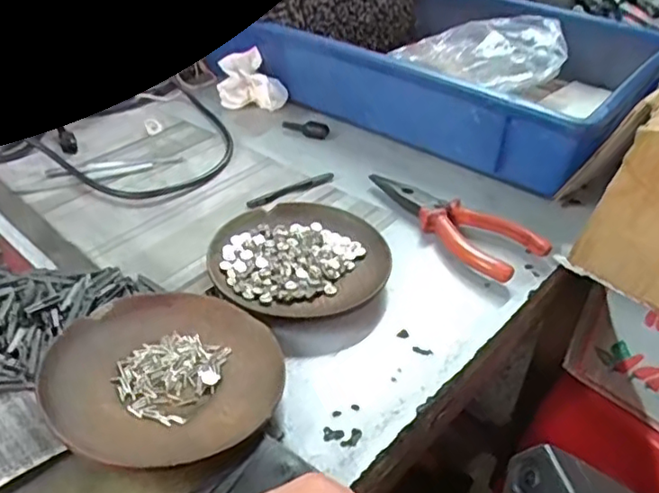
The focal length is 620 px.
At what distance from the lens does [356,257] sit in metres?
0.41

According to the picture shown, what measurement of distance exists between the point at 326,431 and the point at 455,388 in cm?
8.3

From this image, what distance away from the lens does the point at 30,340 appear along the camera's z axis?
332mm

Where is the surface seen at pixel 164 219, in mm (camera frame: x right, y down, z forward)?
(-120, -20, 450)

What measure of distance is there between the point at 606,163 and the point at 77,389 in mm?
369

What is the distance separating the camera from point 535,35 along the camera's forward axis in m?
0.64

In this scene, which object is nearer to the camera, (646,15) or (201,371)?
(201,371)

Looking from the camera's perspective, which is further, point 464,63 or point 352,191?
point 464,63

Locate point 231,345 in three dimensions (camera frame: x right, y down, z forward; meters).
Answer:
(-0.053, 0.053, 0.335)

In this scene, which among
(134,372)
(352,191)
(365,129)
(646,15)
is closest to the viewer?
(134,372)

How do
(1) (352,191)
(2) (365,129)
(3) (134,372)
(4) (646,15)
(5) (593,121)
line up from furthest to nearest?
(4) (646,15) → (2) (365,129) → (1) (352,191) → (5) (593,121) → (3) (134,372)

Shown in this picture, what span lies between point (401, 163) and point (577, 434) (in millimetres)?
281

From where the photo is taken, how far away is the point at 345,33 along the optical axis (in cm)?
65.8

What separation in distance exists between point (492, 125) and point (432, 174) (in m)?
0.06

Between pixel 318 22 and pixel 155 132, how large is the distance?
0.663ft

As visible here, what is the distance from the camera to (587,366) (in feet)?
1.65

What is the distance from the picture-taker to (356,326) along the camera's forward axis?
1.204ft

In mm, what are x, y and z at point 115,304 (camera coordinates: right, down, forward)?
(-119, 32, 343)

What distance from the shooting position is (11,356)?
12.78 inches

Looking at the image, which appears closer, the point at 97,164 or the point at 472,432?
the point at 97,164

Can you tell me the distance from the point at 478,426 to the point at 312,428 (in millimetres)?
601

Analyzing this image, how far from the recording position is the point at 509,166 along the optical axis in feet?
1.62

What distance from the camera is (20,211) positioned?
1.463ft
